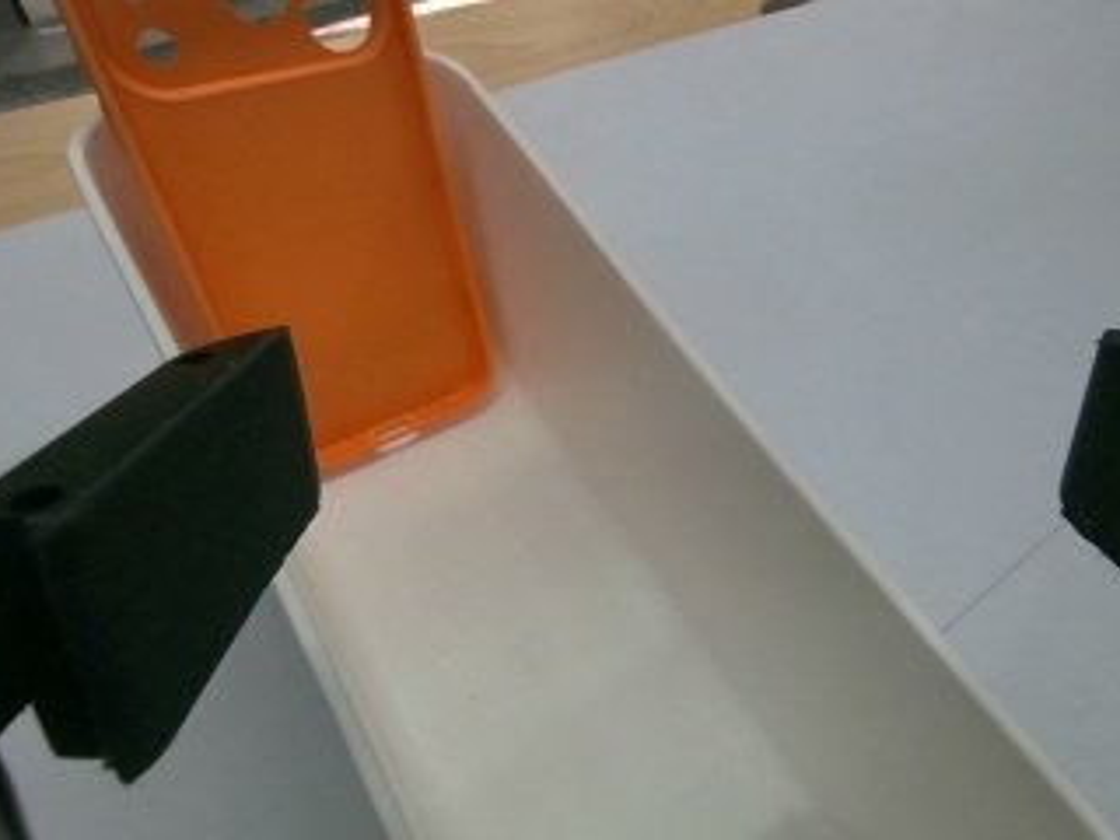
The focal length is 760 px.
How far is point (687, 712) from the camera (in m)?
0.213
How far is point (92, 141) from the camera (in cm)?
17.2
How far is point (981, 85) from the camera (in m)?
0.429
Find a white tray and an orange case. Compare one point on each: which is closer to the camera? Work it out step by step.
White tray: at (621, 656), depth ≈ 21.8 cm
Orange case: at (271, 127), depth ≈ 19.1 cm
Compare the depths: 19.1 < 21.8
Closer to the camera: orange case
